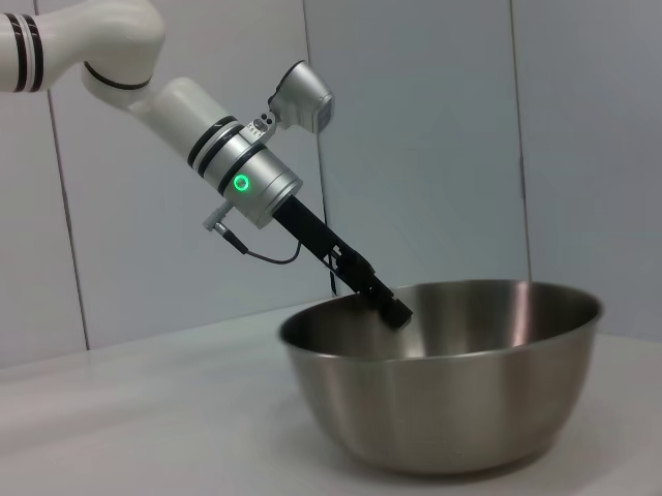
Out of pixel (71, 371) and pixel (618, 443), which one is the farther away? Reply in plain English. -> Checking pixel (71, 371) against pixel (618, 443), the farther from the camera turns out to be pixel (71, 371).
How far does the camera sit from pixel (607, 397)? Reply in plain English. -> Pixel (607, 397) appears at a camera distance of 19.8 in.
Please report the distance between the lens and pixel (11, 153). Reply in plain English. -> Relative to the camera, pixel (11, 153) sits at a depth of 30.9 in.
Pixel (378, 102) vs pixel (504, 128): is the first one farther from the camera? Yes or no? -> yes
